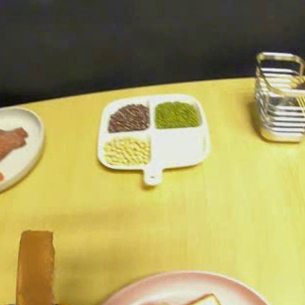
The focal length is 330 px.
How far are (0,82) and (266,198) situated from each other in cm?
58.0

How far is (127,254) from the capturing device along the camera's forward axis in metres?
0.377

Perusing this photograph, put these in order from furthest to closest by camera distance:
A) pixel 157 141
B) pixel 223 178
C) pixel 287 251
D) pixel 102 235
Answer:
pixel 157 141
pixel 223 178
pixel 102 235
pixel 287 251

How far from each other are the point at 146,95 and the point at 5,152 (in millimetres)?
299

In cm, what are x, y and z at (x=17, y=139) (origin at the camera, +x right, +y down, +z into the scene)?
(-23.8, -2.9, 54.5)

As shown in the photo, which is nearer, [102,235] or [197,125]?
[102,235]

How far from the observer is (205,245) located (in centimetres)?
37.6

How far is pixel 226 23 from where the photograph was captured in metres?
0.583

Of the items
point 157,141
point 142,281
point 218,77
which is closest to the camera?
point 142,281

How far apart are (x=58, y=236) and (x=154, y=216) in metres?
0.131

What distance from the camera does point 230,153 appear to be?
19.15 inches

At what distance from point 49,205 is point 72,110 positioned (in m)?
0.252

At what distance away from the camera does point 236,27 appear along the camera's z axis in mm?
589

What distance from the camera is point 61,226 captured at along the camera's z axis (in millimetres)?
415

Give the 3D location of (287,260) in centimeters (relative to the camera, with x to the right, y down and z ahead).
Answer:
(17.3, 13.6, 34.9)

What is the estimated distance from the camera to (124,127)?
1.750ft

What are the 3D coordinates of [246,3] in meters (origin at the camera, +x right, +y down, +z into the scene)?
(0.208, -0.319, 0.550)

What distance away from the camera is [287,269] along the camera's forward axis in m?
0.340

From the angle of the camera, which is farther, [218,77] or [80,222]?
[218,77]

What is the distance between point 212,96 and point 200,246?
0.331m

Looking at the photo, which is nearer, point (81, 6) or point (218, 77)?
point (81, 6)

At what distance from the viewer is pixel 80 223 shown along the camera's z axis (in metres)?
0.417

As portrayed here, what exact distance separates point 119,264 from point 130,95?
39.5cm
